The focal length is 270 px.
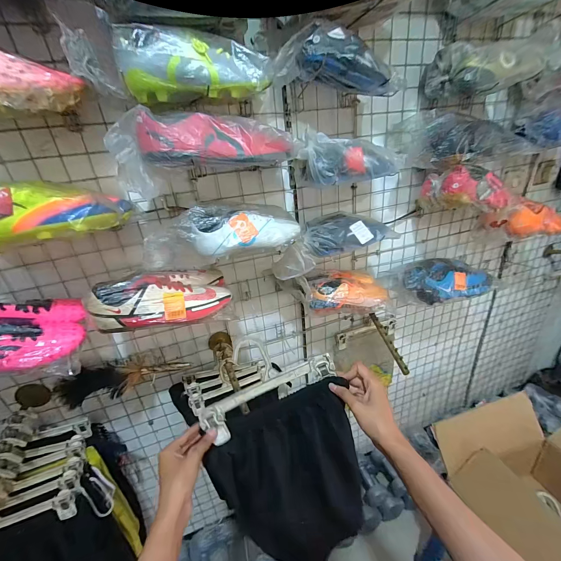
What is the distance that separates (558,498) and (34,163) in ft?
5.152

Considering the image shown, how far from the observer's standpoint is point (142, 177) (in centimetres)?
50.2

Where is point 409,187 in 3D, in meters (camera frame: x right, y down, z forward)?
(0.408, -0.294, 0.864)

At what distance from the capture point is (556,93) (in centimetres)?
76.7

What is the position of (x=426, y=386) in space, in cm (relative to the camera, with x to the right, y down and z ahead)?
(71.8, 52.1, 134.5)

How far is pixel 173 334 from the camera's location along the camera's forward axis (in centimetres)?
80.5

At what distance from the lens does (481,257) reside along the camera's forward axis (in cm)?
110.9

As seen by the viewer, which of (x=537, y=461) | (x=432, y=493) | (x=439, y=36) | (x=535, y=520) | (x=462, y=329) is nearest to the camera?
(x=432, y=493)

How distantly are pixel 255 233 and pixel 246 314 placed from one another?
34.3 cm

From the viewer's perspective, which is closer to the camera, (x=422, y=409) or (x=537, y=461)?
(x=537, y=461)

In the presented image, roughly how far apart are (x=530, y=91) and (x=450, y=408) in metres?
1.443

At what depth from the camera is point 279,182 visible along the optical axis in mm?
729

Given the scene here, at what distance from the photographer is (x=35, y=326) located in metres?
0.541

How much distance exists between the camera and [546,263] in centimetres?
128.9

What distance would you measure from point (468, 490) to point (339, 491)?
452 mm

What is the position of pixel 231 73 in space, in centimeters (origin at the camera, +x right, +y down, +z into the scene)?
(-7.9, -33.5, 44.2)

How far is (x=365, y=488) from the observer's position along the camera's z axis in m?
1.243

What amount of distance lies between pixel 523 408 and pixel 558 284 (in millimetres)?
909

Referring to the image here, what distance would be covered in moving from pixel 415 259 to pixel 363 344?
396mm

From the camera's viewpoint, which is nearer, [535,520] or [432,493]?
[432,493]

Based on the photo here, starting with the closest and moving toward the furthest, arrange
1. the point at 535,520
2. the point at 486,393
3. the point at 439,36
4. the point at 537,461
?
the point at 535,520 < the point at 439,36 < the point at 537,461 < the point at 486,393

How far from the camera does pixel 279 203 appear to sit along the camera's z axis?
75.0 cm

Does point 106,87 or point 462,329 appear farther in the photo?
point 462,329
